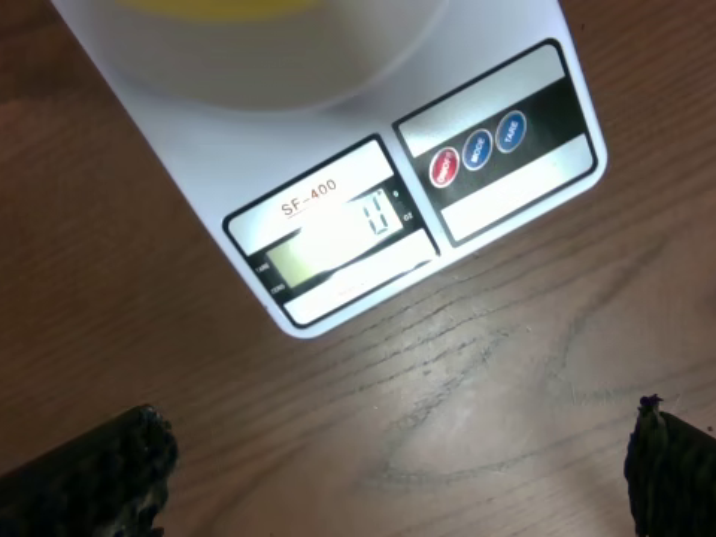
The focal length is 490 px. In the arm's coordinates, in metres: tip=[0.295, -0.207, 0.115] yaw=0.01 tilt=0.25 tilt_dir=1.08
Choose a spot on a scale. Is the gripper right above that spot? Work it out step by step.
Scale: pixel (346, 194)
Going straight down, the gripper lands at: (369, 290)
Offset right in the image ~ -0.009 m
Offset up in the image ~ 0.039 m
Image right, in the arm's axes = (cos(yaw), sin(yaw)) = (cos(0.01), sin(0.01)) = (1.000, 0.010)
Image up, in the arm's axes = (-sin(yaw), cos(yaw)) = (-0.010, 1.000)
Move = offset right * image right + offset up * image up = -0.009 * (1.000, 0.010) + 0.039 * (-0.010, 1.000) = (-0.009, 0.039) m
Goal = tip + move = (0.295, -0.207) + (-0.009, 0.039) = (0.286, -0.168) m
Length of the move = sqrt((-0.009)**2 + 0.039**2) = 0.040 m
Lined up (within 0.02 m)? 0.040 >= 0.02, so no
